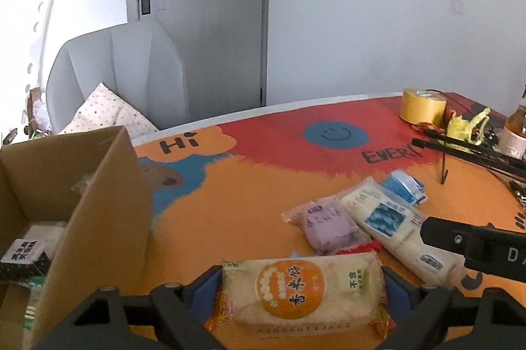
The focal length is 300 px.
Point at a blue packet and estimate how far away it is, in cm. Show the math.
Position in the image: (404, 187)
Edges: (387, 175), (424, 200)
Size in pixels = sqrt((424 - 387)**2 + (200 - 175)**2) = 45 px
True size ~ 4.3 cm
Depth = focal length * true size / size in pixels = 300 * 4.3 / 45 = 28.7 cm
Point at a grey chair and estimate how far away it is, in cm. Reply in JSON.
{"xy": [118, 78], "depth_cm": 75.3}
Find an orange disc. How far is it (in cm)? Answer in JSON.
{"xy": [301, 294], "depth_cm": 12.2}
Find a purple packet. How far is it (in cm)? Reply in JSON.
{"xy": [329, 227], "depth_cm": 22.9}
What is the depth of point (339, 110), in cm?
49.0
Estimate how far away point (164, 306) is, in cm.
8.0
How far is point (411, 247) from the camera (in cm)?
21.8
